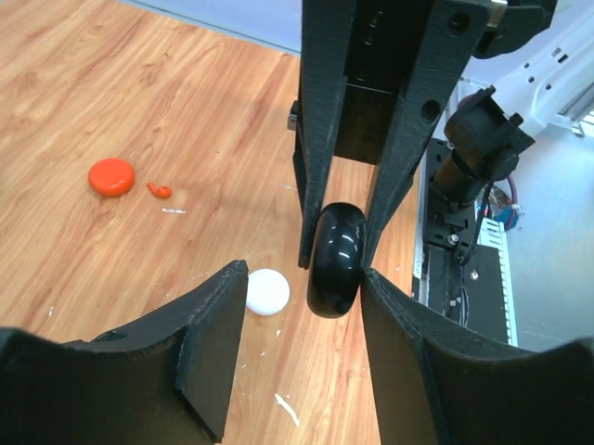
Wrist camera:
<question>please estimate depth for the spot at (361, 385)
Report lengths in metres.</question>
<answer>0.356 metres</answer>
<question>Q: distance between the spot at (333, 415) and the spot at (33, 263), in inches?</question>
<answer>13.1 inches</answer>
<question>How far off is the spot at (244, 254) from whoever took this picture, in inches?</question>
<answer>16.2 inches</answer>
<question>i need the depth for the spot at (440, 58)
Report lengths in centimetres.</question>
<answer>13.9 centimetres</answer>
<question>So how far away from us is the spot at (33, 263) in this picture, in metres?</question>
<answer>0.362 metres</answer>
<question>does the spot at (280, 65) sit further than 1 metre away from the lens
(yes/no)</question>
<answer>no</answer>
